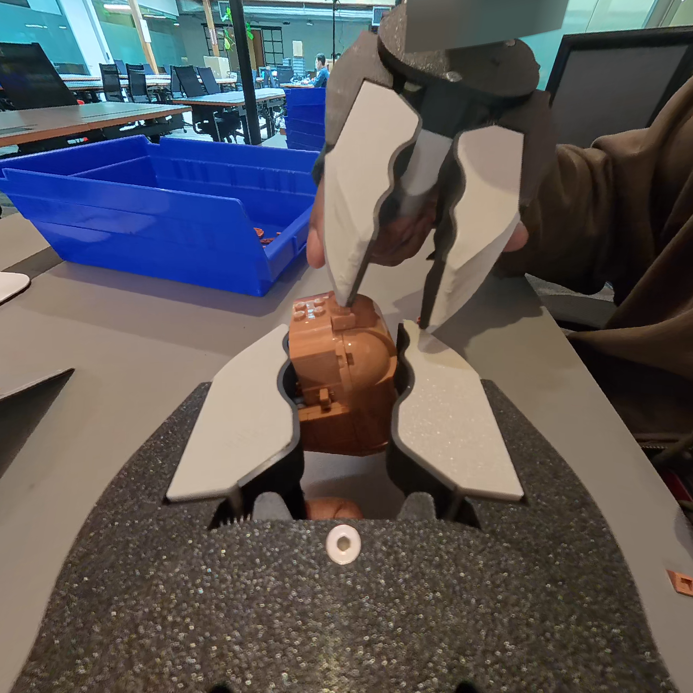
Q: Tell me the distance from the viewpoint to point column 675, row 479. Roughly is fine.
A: 18 cm from the camera.
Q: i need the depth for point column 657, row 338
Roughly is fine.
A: Somewhere near 20 cm.
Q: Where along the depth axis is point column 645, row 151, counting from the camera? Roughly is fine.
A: Maybe 23 cm.
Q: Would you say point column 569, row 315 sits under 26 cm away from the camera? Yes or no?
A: No.
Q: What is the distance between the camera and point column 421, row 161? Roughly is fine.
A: Estimated at 15 cm.
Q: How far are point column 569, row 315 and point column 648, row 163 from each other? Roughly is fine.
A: Approximately 25 cm.
